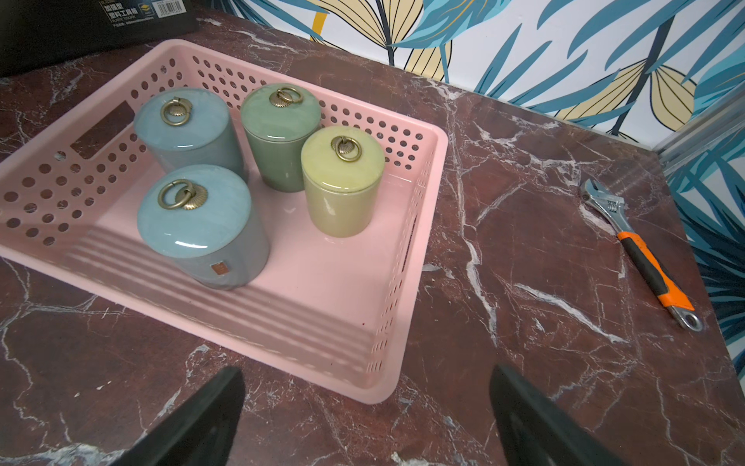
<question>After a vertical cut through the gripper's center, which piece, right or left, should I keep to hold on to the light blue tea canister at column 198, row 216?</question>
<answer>left</answer>
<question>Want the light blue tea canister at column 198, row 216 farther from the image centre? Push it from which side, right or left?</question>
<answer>right</answer>
